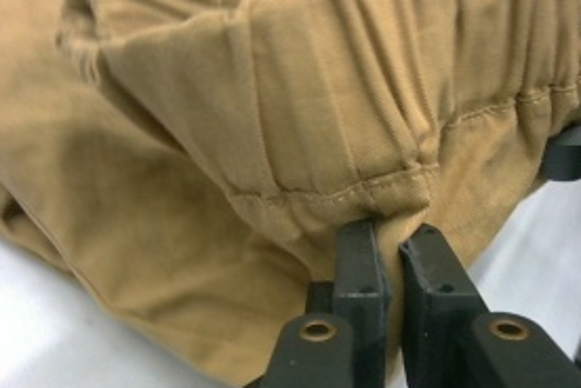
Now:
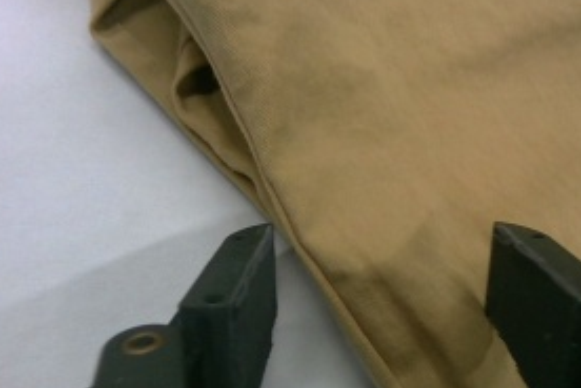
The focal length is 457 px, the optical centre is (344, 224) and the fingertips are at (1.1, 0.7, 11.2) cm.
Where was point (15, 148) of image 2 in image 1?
out of view
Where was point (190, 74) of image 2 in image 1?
[9, 201]
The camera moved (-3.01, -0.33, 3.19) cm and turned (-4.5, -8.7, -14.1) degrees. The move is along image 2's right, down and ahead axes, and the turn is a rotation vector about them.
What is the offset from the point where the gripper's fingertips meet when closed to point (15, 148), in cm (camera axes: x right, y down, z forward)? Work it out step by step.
Same point in image 1: out of view, so can't triangulate
Estimated depth: about 10.2 cm
Right of the camera = (x - centre x) * depth / focal length = (15 - 344) * 10.2 / 457 = -7.3 cm
Down from the camera = (y - centre y) * depth / focal length = (148 - 224) * 10.2 / 457 = -1.7 cm
From the fingertips = (right, down, depth) - fingertips = (-7.3, -1.7, 10.2) - (1.1, 0.7, 11.2) = (-8.4, -2.4, -1.0) cm
Between the fingers? no
